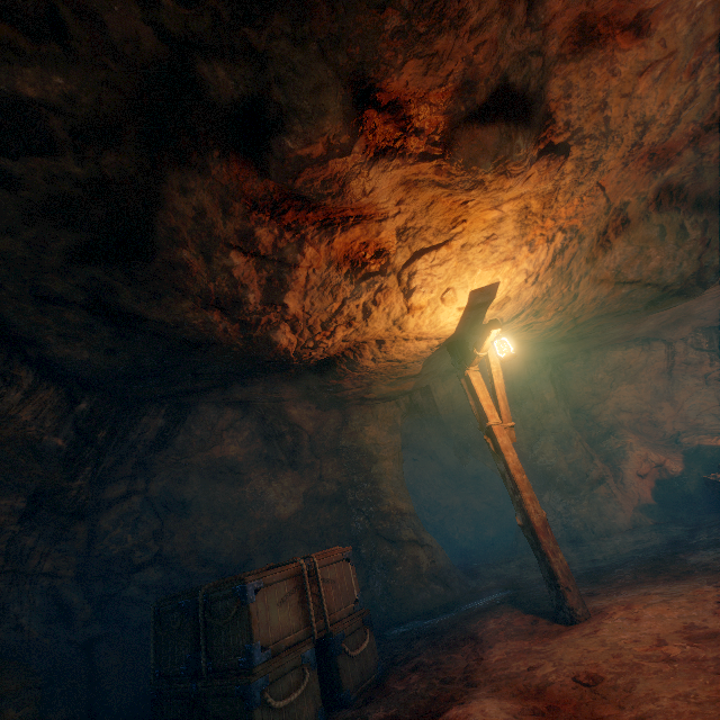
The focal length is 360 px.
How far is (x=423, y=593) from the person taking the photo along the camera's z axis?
820cm

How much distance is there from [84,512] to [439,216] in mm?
7200

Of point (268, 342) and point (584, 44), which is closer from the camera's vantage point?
point (584, 44)

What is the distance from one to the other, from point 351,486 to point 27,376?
7.32 meters

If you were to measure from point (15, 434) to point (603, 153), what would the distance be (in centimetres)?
899

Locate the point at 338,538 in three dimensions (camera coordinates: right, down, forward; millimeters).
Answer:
(-562, 4570, 9227)

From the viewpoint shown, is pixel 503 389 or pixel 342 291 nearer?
pixel 342 291

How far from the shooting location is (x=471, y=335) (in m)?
7.04

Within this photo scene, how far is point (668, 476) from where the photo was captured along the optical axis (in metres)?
11.3

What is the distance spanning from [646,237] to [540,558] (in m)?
5.84

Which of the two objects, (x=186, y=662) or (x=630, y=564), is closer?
(x=186, y=662)

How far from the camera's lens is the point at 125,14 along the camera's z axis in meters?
2.38

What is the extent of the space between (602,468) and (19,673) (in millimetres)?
13193

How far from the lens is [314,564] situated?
499cm

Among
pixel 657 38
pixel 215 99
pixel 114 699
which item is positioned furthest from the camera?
pixel 114 699

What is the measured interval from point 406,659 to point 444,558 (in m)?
3.82

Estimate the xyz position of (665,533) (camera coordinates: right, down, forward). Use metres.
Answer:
(7.41, 4.22, 8.73)

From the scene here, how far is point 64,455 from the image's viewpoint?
580 centimetres

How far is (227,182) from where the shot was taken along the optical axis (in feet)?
11.4

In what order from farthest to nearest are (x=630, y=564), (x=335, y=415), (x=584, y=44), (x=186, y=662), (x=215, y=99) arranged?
(x=335, y=415) → (x=630, y=564) → (x=186, y=662) → (x=584, y=44) → (x=215, y=99)

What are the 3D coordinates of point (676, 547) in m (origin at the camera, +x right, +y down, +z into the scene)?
(6.29, 3.72, 7.15)

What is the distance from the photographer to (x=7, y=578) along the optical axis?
5.46 meters

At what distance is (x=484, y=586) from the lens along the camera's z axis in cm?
855
